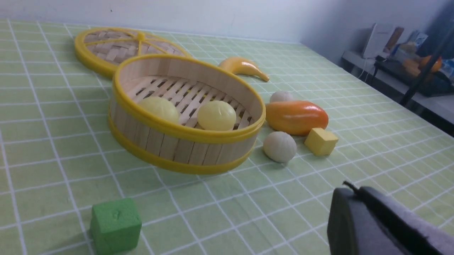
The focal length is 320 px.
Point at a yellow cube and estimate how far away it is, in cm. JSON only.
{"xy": [320, 141], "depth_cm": 52.9}
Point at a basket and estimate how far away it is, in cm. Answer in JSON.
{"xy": [184, 149], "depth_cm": 38.5}
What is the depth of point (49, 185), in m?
0.33
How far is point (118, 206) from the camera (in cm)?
29.3
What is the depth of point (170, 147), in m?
0.38
